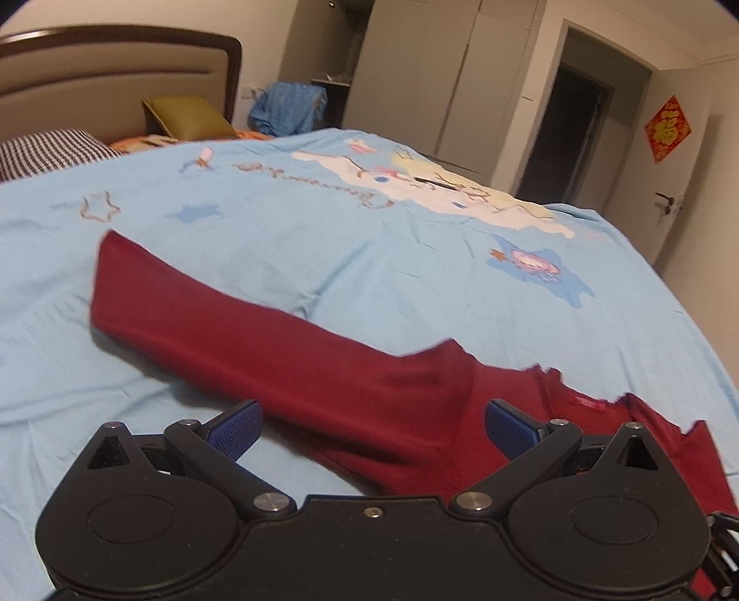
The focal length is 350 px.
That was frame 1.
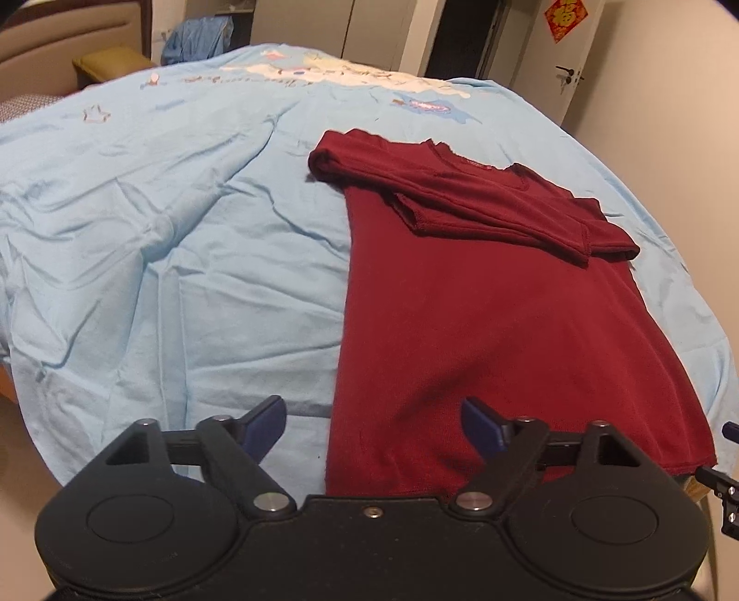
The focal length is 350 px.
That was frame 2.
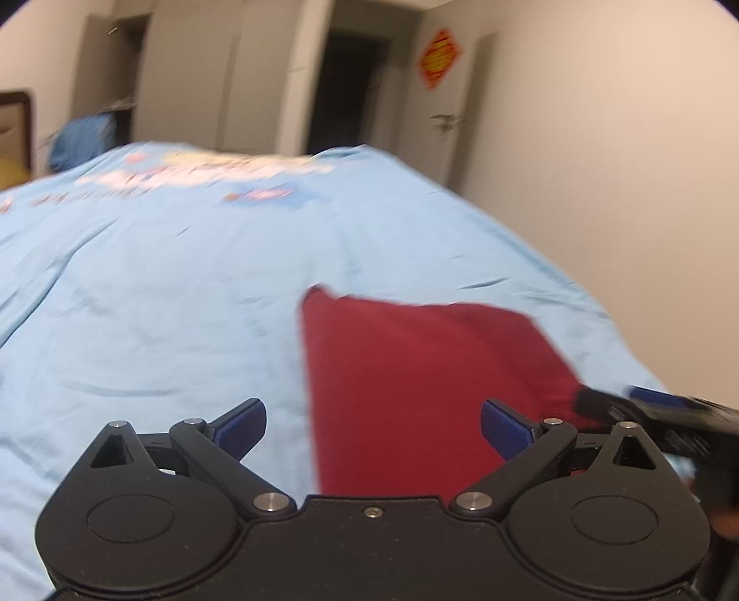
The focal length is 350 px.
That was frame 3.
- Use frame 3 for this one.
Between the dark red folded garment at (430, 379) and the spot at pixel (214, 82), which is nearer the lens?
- Of the spot at pixel (214, 82) and the dark red folded garment at (430, 379), nearest the camera position is the dark red folded garment at (430, 379).
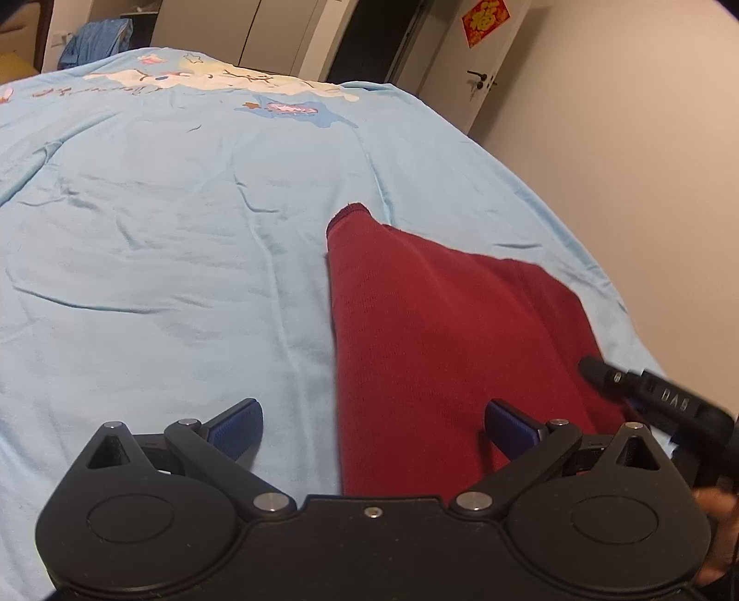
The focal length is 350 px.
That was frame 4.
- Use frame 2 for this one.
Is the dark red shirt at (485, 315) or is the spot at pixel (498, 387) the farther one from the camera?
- Ranking the dark red shirt at (485, 315) and the spot at pixel (498, 387) by depth, the farther comes out as the dark red shirt at (485, 315).
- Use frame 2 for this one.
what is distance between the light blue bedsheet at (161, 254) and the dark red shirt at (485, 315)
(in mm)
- The dark red shirt at (485, 315) lies at a distance from the light blue bedsheet at (161, 254) of about 258 mm.
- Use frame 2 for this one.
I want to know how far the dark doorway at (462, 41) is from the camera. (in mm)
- The camera is separated from the dark doorway at (462, 41) by 3163 mm.
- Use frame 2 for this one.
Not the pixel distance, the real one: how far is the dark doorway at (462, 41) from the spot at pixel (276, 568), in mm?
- distance from the dark doorway at (462, 41) to the spot at pixel (276, 568) is roughly 4788 mm
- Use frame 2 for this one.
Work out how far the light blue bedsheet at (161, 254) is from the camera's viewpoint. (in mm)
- The light blue bedsheet at (161, 254) sits 233 mm from the camera.
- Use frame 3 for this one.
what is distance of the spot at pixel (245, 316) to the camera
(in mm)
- The camera's distance to the spot at pixel (245, 316) comes out to 322 mm.
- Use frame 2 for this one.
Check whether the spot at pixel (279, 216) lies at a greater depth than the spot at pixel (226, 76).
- Nope
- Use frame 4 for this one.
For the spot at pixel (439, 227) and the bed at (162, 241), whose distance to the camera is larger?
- Between the spot at pixel (439, 227) and the bed at (162, 241), the object deeper in the scene is the spot at pixel (439, 227).
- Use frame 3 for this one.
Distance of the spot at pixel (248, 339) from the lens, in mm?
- Looking through the camera, the spot at pixel (248, 339) is about 298 mm away.
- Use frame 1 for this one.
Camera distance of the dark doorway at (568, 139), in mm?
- The dark doorway at (568, 139) sits 3266 mm from the camera.
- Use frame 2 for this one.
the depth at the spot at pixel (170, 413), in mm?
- The photo places the spot at pixel (170, 413) at a depth of 171 mm.
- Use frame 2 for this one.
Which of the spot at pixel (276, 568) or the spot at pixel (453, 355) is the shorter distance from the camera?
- Looking at the spot at pixel (276, 568) and the spot at pixel (453, 355), the camera sits closer to the spot at pixel (276, 568).
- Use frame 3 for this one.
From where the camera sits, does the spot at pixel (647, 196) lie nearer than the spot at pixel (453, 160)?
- Yep
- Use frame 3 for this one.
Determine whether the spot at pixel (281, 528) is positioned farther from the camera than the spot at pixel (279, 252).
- Nope
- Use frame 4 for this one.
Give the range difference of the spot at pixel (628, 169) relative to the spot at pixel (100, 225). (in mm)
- The depth offset of the spot at pixel (628, 169) relative to the spot at pixel (100, 225) is 1004 mm.
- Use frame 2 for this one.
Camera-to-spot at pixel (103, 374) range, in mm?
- The depth of the spot at pixel (103, 374) is 169 mm.
